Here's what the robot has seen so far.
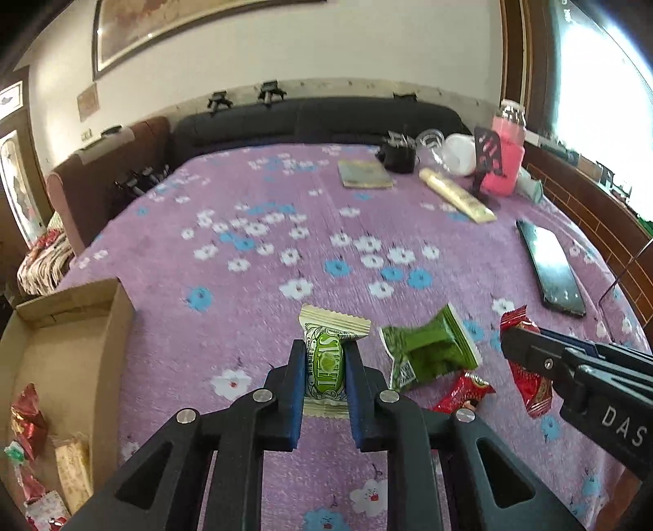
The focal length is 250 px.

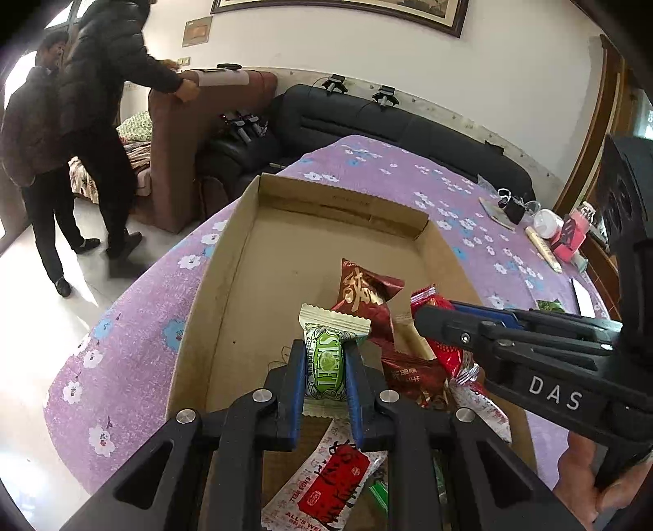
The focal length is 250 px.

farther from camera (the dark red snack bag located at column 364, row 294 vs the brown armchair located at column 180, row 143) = The brown armchair.
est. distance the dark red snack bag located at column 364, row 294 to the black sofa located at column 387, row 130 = 1.478 m.
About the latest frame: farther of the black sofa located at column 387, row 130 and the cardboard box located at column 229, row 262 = The black sofa.
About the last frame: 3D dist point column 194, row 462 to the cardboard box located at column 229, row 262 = 0.137 m.
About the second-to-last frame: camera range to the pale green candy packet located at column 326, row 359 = 0.106 m.
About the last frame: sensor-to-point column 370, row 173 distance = 0.421 m.
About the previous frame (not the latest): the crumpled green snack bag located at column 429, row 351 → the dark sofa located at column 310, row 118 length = 1.380 m.
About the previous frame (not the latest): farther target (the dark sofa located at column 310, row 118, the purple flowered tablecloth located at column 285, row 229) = The dark sofa.
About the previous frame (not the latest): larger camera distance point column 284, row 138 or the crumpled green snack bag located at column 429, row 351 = Point column 284, row 138.
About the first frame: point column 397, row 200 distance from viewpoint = 0.323 m.
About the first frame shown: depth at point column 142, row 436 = 0.110 m.
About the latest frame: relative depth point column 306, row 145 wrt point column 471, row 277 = 1.102 m.
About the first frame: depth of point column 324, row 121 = 1.159 m.
